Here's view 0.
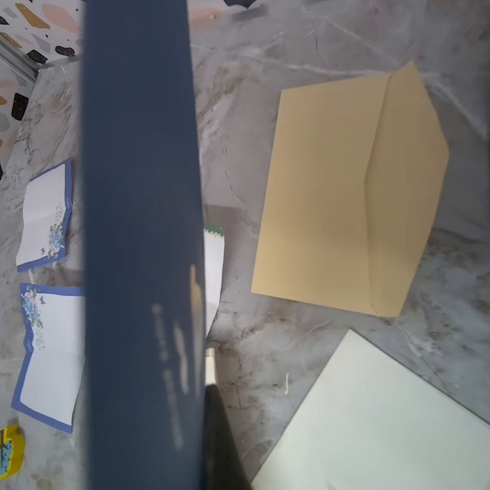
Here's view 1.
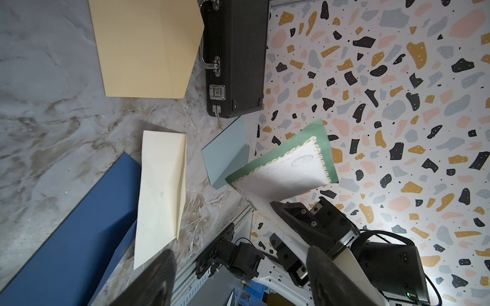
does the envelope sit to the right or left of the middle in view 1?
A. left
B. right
A

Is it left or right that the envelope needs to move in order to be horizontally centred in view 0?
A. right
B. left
B

